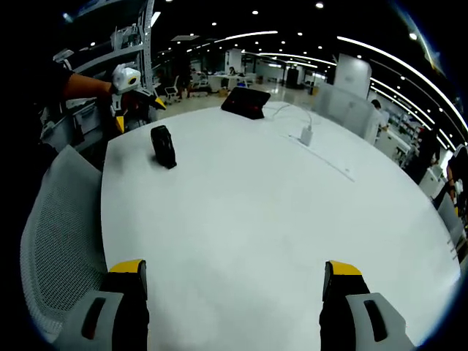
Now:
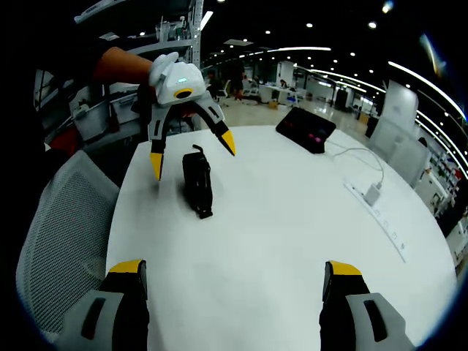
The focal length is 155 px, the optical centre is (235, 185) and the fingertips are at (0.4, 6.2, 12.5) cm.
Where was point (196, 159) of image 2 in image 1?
[160, 128]
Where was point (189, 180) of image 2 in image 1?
[158, 145]
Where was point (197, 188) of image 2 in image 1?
[163, 148]
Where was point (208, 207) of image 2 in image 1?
[173, 161]
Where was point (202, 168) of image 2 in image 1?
[165, 133]
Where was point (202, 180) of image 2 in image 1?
[167, 141]
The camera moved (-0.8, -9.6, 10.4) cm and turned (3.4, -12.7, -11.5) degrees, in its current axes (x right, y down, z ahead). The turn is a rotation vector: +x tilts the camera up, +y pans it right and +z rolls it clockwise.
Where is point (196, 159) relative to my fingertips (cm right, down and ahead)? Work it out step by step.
Match in image 1: (160, 128)
Lens distortion: too large to triangulate
Depth ≈ 25.6 cm
Right of the camera ≈ -6.7 cm
Down from the camera ≈ -4.5 cm
Offset = (right, down, depth) - fingertips = (-6.7, -4.5, 25.6) - (0.4, 6.2, 12.5) = (-7.1, -10.7, 13.1) cm
Would the fingertips close on that exact spot? no
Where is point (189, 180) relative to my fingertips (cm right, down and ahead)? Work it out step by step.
Match in image 1: (158, 145)
Lens distortion: too large to triangulate
Depth ≈ 26.8 cm
Right of the camera ≈ -8.2 cm
Down from the camera ≈ -1.0 cm
Offset = (right, down, depth) - fingertips = (-8.2, -1.0, 26.8) - (0.4, 6.2, 12.5) = (-8.6, -7.2, 14.3) cm
Would the fingertips close on that exact spot? no
